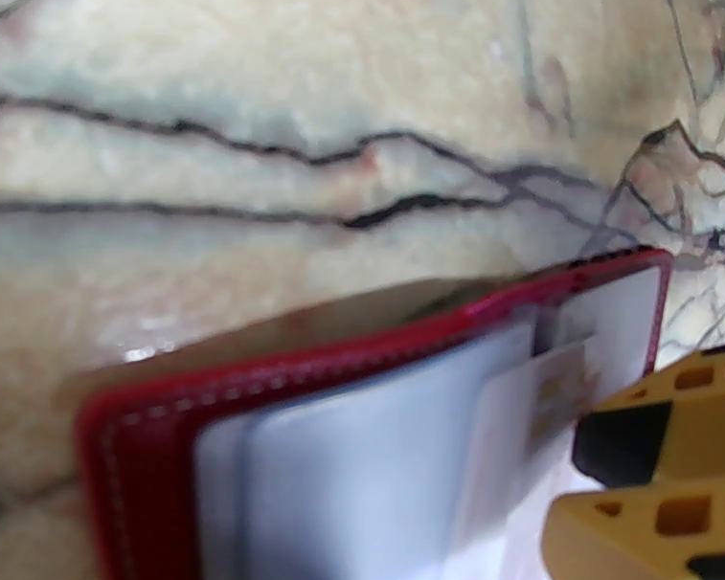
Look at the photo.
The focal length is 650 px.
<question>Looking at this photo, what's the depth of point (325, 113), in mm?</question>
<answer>~76 millimetres.</answer>
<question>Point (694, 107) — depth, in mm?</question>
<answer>~166 millimetres.</answer>
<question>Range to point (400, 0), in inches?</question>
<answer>~3.1 inches.</answer>
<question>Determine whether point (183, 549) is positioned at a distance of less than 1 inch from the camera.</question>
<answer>No.</answer>
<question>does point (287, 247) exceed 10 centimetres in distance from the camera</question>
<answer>No.</answer>
